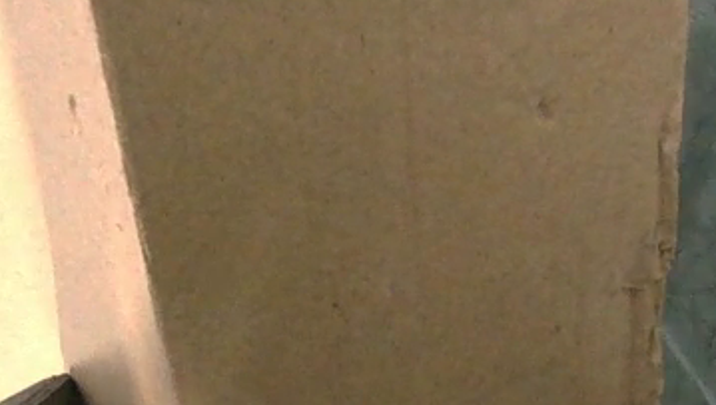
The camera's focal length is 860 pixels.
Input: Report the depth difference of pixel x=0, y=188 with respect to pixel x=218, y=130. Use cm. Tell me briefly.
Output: The depth gap between pixel x=218, y=130 and the farther pixel x=0, y=188 is 5.4 centimeters.
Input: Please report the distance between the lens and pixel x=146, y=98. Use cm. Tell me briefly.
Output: From the lens, pixel x=146, y=98 is about 7.9 centimeters away.
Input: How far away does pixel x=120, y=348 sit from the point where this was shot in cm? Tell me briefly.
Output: From the viewpoint of this photo, pixel x=120, y=348 is 10.3 centimeters away.
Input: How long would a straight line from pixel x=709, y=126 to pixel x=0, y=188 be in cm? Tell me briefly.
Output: Pixel x=709, y=126 and pixel x=0, y=188 sit about 11.5 centimeters from each other.
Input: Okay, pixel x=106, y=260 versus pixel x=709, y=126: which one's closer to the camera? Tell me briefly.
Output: Between pixel x=709, y=126 and pixel x=106, y=260, the nearer to the camera turns out to be pixel x=106, y=260.
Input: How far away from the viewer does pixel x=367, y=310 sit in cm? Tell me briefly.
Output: Seen from the camera, pixel x=367, y=310 lies at a depth of 9.3 centimeters.
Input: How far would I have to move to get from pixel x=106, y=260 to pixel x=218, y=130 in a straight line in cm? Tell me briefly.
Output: A string stretched from pixel x=106, y=260 to pixel x=218, y=130 would measure 2.4 centimeters.
